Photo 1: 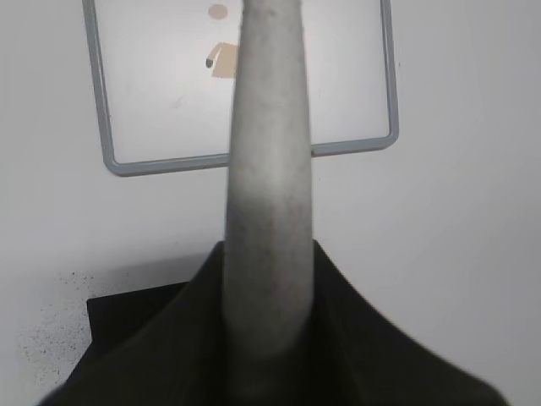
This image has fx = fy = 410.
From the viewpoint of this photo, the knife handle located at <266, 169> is 8 cm away.
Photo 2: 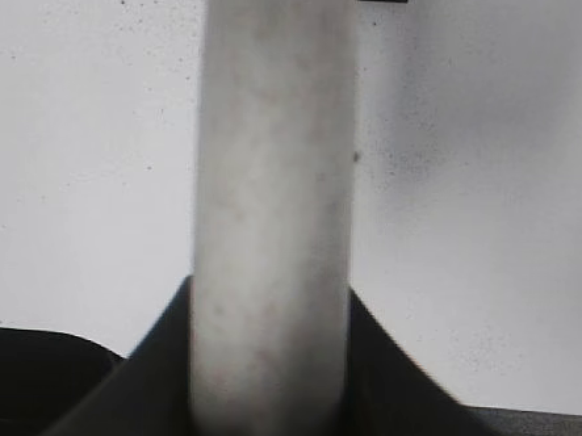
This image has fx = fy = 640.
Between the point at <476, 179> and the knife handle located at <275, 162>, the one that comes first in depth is the knife handle located at <275, 162>.
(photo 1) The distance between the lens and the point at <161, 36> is 30 cm.
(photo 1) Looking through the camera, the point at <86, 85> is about 30 cm away.
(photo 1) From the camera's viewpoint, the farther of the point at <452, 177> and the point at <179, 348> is the point at <452, 177>.
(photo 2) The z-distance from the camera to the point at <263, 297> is 8 cm.
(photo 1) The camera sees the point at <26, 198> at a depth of 30 cm.
